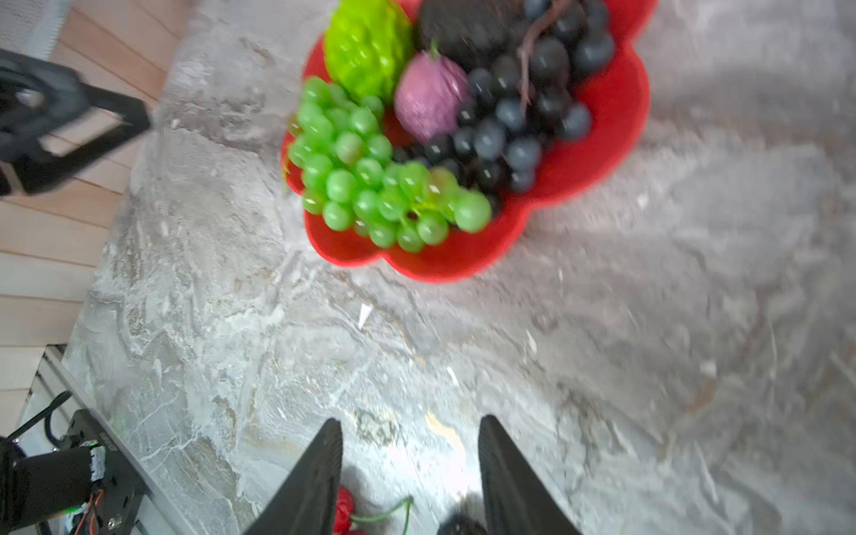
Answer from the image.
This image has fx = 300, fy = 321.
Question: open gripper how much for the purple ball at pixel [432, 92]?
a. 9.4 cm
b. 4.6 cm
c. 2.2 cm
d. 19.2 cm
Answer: b

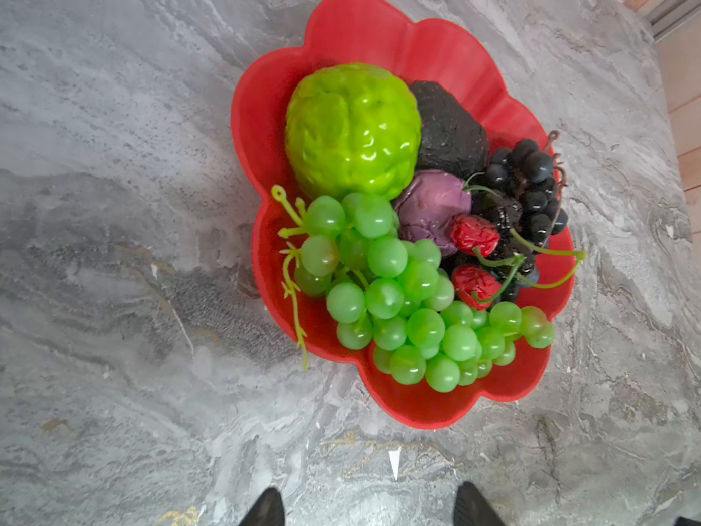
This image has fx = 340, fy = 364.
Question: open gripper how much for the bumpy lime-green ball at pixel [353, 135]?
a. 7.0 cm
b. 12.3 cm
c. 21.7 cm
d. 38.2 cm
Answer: a

